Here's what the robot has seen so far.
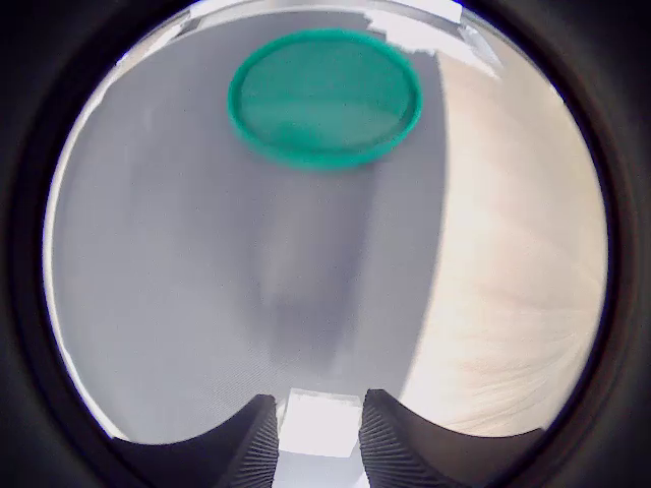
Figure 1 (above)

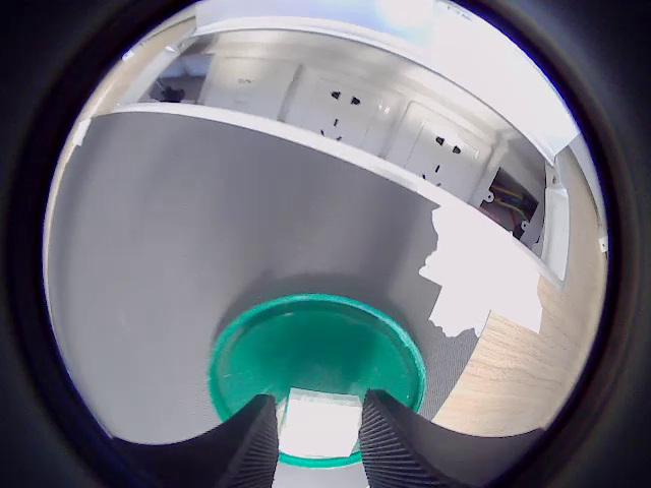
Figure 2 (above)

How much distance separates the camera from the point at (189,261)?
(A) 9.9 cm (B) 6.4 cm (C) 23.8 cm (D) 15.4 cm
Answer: A
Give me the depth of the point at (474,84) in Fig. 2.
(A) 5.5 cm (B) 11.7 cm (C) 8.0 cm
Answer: B
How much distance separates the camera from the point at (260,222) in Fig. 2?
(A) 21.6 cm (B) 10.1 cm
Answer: B
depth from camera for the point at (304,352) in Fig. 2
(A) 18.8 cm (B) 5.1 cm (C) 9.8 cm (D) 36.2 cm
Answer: C
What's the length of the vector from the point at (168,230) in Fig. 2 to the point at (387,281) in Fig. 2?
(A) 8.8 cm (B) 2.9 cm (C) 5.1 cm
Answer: A
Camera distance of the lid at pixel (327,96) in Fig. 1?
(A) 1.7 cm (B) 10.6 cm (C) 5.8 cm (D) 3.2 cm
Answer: B
